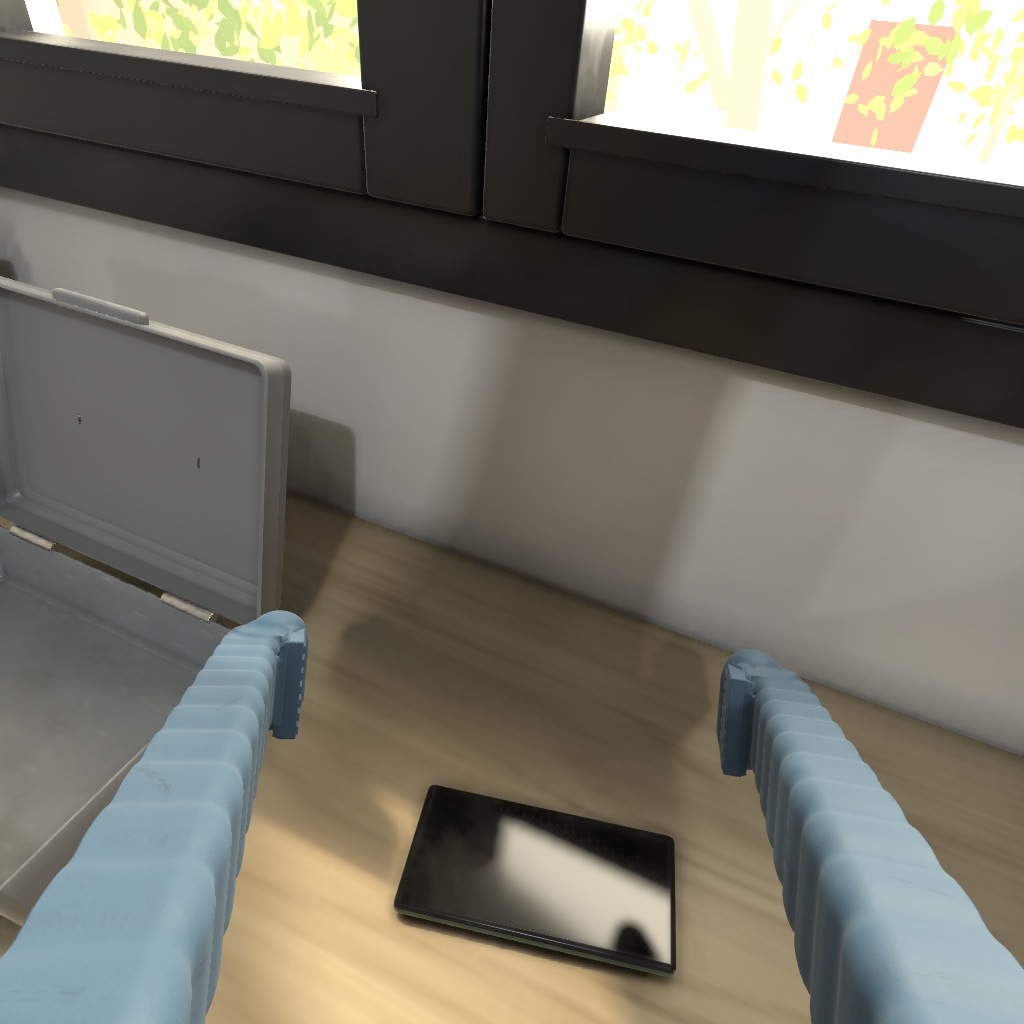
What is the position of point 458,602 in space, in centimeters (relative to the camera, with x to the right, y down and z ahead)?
(-4.2, 7.1, 51.7)

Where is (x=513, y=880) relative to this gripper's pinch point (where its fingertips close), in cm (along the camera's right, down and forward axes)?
(0.0, 11.8, 5.4)

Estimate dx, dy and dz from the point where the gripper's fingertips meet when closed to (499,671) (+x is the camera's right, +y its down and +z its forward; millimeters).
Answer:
(-9, 37, 173)

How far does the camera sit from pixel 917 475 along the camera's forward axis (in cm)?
37.2

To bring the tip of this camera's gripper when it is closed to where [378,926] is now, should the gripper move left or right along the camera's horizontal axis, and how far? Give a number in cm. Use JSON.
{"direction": "left", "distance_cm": 6.8}

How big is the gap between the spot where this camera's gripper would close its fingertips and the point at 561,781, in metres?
0.145

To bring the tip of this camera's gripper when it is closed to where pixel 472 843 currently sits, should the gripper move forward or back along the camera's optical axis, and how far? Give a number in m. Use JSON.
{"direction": "forward", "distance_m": 0.068}

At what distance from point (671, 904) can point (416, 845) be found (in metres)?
0.138

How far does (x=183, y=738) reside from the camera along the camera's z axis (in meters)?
0.147

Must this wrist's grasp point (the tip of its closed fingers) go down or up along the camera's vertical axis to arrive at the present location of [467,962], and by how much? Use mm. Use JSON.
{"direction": "down", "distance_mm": 146}

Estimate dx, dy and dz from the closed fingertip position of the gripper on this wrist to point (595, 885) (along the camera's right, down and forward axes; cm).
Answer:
(4.4, 12.1, 5.5)

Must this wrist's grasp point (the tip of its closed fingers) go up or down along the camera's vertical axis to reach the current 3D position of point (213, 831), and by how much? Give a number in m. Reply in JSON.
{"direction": "up", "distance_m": 0.023}

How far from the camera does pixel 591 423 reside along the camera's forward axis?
44.1 centimetres

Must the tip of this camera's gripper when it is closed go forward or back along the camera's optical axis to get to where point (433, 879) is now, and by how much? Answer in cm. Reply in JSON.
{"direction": "forward", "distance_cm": 5.2}

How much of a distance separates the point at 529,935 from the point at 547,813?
2.51 inches

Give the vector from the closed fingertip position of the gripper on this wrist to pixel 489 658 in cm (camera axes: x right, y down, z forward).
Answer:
(-1.7, 2.9, 18.2)

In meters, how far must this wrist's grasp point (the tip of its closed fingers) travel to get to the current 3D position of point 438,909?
0.137

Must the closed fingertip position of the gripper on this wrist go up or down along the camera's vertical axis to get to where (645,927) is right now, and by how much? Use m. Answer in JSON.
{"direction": "down", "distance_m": 0.135}

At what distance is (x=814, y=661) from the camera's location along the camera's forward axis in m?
0.472

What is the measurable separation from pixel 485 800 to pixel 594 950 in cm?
9.4
